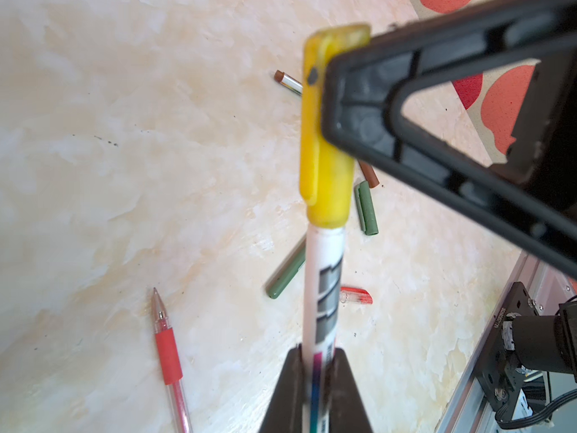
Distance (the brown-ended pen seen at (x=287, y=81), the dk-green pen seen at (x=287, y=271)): 19 centimetres
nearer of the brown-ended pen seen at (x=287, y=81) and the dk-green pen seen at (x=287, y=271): The dk-green pen
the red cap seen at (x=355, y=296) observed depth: 28 centimetres
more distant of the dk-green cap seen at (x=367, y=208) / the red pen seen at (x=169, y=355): The dk-green cap
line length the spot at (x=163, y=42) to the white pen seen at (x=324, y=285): 26 centimetres
